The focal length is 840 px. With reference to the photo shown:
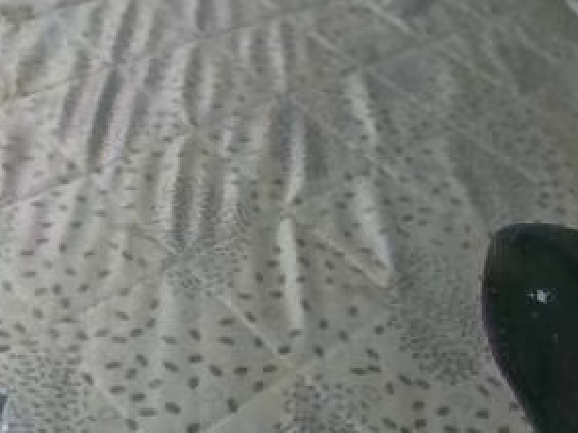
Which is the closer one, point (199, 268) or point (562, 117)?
point (199, 268)

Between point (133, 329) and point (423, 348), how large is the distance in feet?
0.560

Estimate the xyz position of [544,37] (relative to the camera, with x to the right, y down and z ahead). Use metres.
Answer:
(0.242, -0.173, 0.833)

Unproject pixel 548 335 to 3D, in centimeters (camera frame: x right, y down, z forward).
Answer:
(2.7, 1.3, 9.3)

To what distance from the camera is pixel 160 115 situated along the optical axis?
0.613 metres

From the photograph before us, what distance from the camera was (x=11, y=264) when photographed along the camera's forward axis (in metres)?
0.477

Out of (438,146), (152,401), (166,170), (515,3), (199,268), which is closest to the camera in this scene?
(152,401)

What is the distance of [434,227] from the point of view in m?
0.587

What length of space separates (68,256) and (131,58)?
0.226 metres

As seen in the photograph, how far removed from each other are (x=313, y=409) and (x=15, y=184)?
0.784 ft

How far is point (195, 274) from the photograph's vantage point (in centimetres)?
50.5

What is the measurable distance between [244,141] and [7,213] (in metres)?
0.186

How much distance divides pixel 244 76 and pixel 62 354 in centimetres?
31.2

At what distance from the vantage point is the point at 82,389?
43.0 centimetres

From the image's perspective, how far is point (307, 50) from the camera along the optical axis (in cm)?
72.3

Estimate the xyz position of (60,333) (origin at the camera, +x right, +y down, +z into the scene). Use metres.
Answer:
(-0.127, 0.066, 0.451)

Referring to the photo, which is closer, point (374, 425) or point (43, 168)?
point (374, 425)

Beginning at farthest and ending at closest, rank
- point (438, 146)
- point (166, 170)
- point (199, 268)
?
point (438, 146), point (166, 170), point (199, 268)

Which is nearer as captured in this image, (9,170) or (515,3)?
(9,170)

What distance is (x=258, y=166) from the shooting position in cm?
59.4

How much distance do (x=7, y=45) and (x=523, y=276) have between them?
0.610 m

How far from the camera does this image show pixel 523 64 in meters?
0.788

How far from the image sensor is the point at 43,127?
0.573 m
